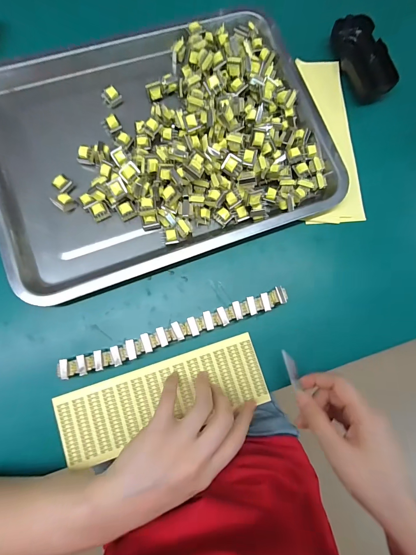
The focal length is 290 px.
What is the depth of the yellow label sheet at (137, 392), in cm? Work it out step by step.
Edge pixels: (60, 436), (261, 368)
Physical size ≈ 22.4 cm
Size in the image = √((261 − 60)² + (436 − 368)²) = 212 px
Depth = focal length × physical size ÷ size in the image = 290 × 22.4 ÷ 212 = 30.6 cm
